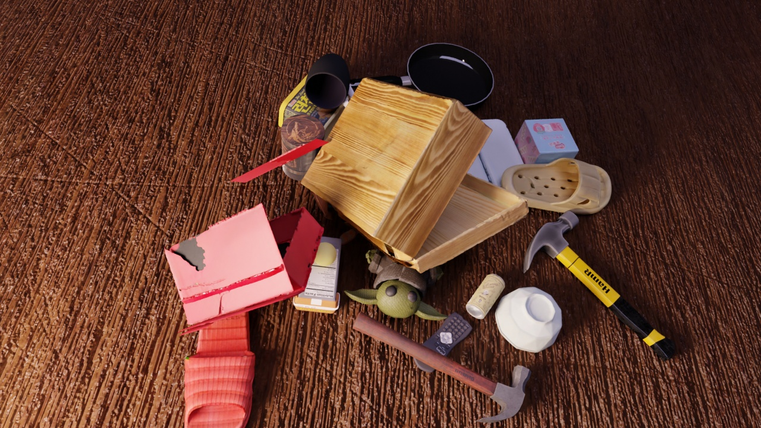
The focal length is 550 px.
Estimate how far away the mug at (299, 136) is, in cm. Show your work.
Edge pixels: (309, 115), (284, 173)
True span ≈ 12.3 cm
Span in pixels = sqrt((309 - 284)^2 + (173 - 115)^2) = 63 px
Distance from the camera = focal length * true span / span in pixels = 550 * 12.3 / 63 = 107.4 cm
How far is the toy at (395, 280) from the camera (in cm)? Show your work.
Edge pixels: (344, 291), (444, 319)
True span ≈ 18.1 cm
Span in pixels = sqrt((444 - 344)^2 + (319 - 291)^2) = 104 px
Distance from the camera = focal length * true span / span in pixels = 550 * 18.1 / 104 = 95.7 cm
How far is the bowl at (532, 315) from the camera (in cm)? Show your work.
Edge pixels: (495, 319), (562, 319)
True span ≈ 11.7 cm
Span in pixels = 562 - 495 = 67 px
Distance from the camera = focal length * true span / span in pixels = 550 * 11.7 / 67 = 96.0 cm
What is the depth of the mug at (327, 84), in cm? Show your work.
Edge pixels: (328, 53), (328, 109)
True span ≈ 11.2 cm
Span in pixels = 109 - 53 = 56 px
Distance from the camera = focal length * true span / span in pixels = 550 * 11.2 / 56 = 110.0 cm
